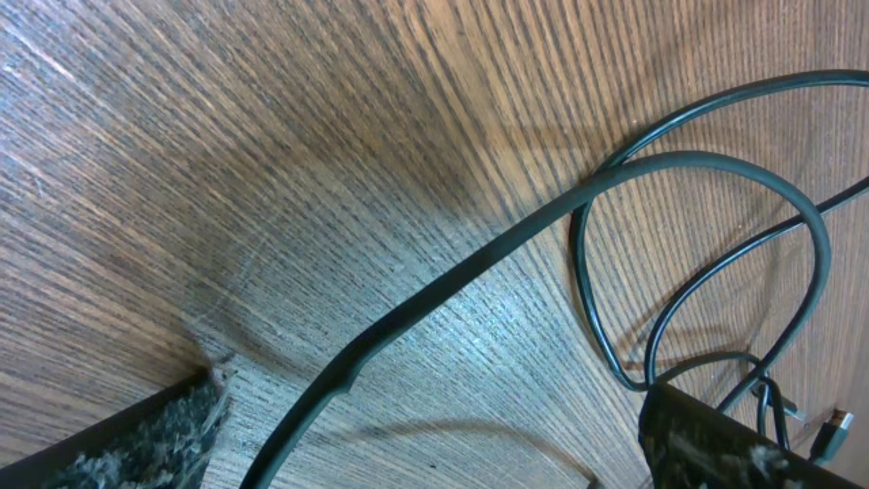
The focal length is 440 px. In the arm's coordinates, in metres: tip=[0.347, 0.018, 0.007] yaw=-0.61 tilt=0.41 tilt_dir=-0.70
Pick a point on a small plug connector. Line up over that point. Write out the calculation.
Small plug connector: pixel (831, 436)
Going straight down, the gripper lands at: (398, 340)
Offset right in the image ≈ 0.322 m
Offset up in the image ≈ -0.193 m
Image right, in the arm's axes = (cos(yaw), sin(yaw)) = (cos(-0.61), sin(-0.61)) = (0.820, -0.573)
Image up, in the arm's axes = (-sin(yaw), cos(yaw)) = (0.573, 0.820)
Move = offset right · image right + offset up · image up = 0.322 · (0.820, -0.573) + (-0.193) · (0.573, 0.820) = (0.153, -0.343) m
Target = tip + move = (0.347, 0.018) + (0.153, -0.343) = (0.500, -0.325) m
Distance to move = √(0.153² + (-0.343)²) = 0.376 m
Lined up already (within 0.02 m)? 0.376 ≥ 0.02, so no
